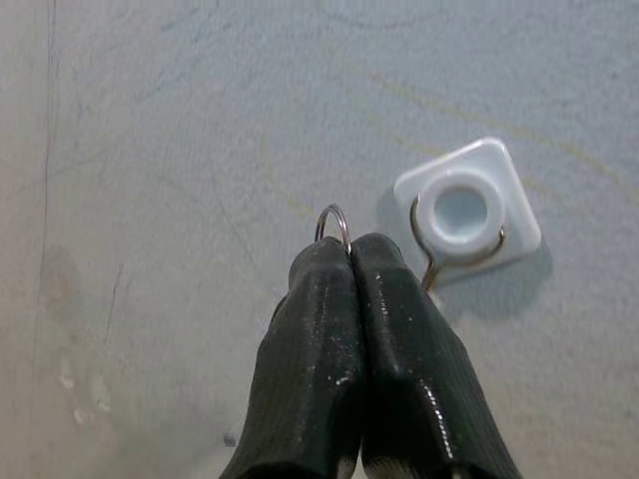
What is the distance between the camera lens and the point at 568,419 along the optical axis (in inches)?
5.18

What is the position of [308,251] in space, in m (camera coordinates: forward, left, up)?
(0.090, 0.002, -0.004)

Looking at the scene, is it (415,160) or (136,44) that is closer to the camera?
(415,160)

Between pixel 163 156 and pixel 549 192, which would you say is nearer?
pixel 549 192

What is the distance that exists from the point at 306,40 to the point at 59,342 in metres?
0.267

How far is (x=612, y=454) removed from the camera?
0.126 m

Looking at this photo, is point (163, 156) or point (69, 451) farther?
point (69, 451)

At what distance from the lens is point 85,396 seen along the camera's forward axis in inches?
10.67

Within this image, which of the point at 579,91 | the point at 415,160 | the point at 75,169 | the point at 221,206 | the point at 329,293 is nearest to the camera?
the point at 329,293

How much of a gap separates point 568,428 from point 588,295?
4.5cm

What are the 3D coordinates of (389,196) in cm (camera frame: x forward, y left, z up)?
(15.2, -2.7, 1.5)

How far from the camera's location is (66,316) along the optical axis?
0.915 ft

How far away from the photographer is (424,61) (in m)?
0.146

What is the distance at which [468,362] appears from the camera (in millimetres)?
64

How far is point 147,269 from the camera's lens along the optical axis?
22.7cm

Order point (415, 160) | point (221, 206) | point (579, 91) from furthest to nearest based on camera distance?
point (221, 206) → point (415, 160) → point (579, 91)

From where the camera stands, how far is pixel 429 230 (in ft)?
0.476

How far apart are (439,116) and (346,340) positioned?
0.353 feet

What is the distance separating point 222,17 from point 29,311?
0.878 ft

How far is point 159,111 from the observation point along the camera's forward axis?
21.5 cm

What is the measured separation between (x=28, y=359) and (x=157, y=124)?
0.761 feet

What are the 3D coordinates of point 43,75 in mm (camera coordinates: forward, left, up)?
(277, 189, 110)

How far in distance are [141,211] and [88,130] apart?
72 mm
